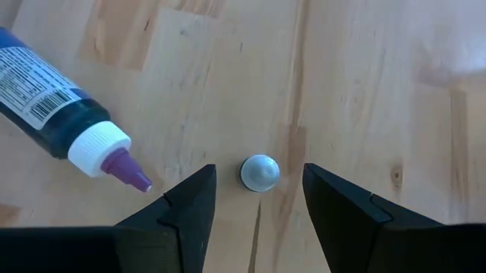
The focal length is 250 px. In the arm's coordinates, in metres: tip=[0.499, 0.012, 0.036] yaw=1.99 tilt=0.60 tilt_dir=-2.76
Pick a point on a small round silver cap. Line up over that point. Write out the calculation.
Small round silver cap: at (260, 173)
Spot straight below the gripper: (258, 181)
Error right in the picture ≈ 0.001 m
Error up in the picture ≈ 0.005 m
Picture right, in the arm's axes = (cos(yaw), sin(yaw)) = (cos(1.99), sin(1.99)) = (-0.407, 0.913)
Picture up, in the arm's axes = (-sin(yaw), cos(yaw)) = (-0.913, -0.407)
Move = error right × picture right + error up × picture up = 0.001 × (-0.407, 0.913) + 0.005 × (-0.913, -0.407) = (-0.005, -0.001) m
New position = tip + move = (0.499, 0.012) + (-0.005, -0.001) = (0.494, 0.011) m
Length of the move = √((-0.005)² + (-0.001)²) = 0.005 m
Lined up already (within 0.02 m)? 0.005 < 0.02, so yes
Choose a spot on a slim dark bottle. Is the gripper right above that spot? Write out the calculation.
Slim dark bottle: at (45, 95)
Spot straight below the gripper: (258, 181)
Error right in the picture ≈ -0.103 m
Error up in the picture ≈ 0.038 m
Picture right, in the arm's axes = (cos(yaw), sin(yaw)) = (cos(1.99), sin(1.99)) = (-0.407, 0.913)
Picture up, in the arm's axes = (-sin(yaw), cos(yaw)) = (-0.913, -0.407)
Move = error right × picture right + error up × picture up = -0.103 × (-0.407, 0.913) + 0.038 × (-0.913, -0.407) = (0.007, -0.110) m
New position = tip + move = (0.499, 0.012) + (0.007, -0.110) = (0.506, -0.098) m
Length of the move = √(0.007² + (-0.110)²) = 0.110 m
Lined up (within 0.02 m)? 0.110 ≥ 0.02, so no
